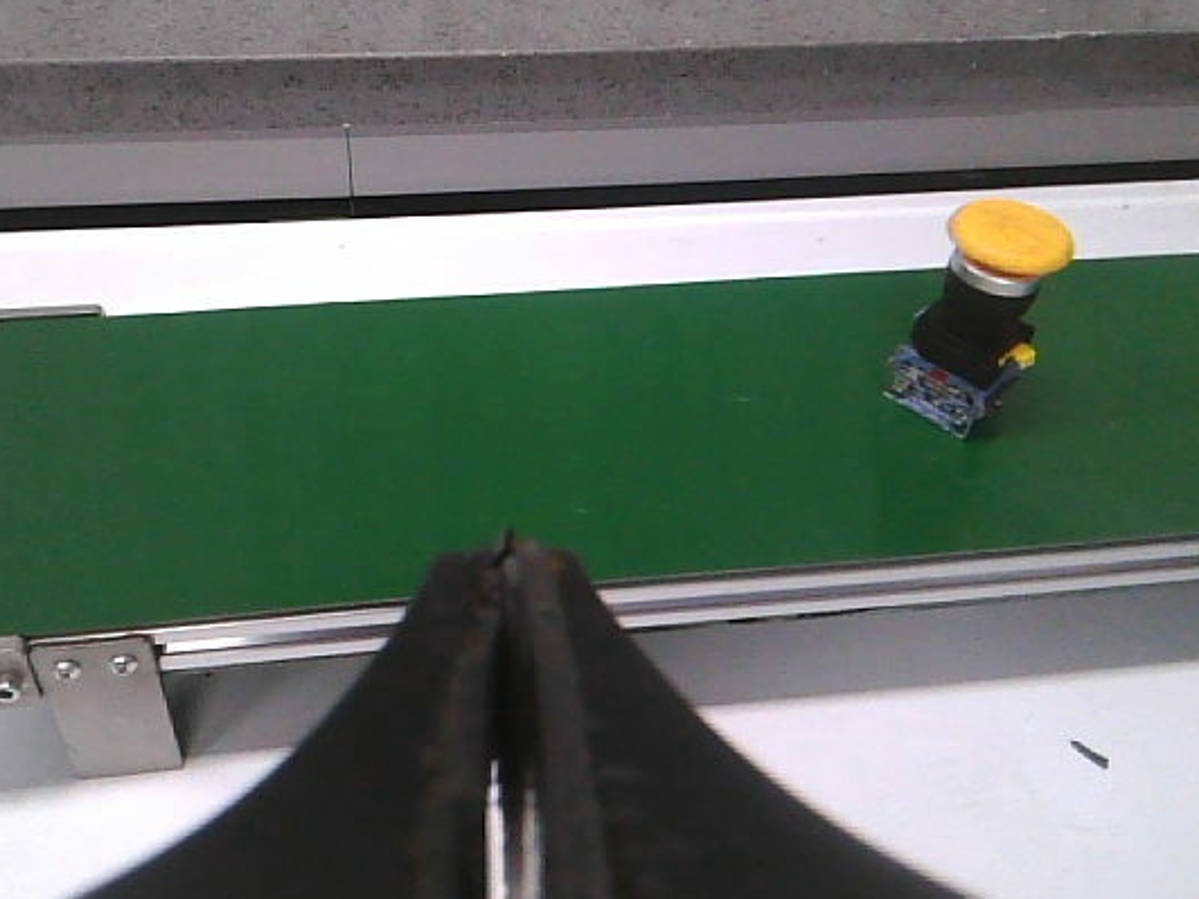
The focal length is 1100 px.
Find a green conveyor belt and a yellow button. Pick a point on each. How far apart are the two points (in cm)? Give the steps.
Green conveyor belt: pixel (134, 472), depth ~ 36.4 cm
Yellow button: pixel (1010, 239), depth ~ 35.3 cm
Offset across the image ~ 29.2 cm
Depth offset = 36.4 - 35.3 = 1.1 cm
Total distance = sqrt(offset across the image**2 + depth offset**2) = sqrt(29.2**2 + 1.1**2) = 29.2 cm
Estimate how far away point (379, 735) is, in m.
0.08
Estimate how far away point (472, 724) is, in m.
0.08
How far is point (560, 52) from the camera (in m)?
0.55
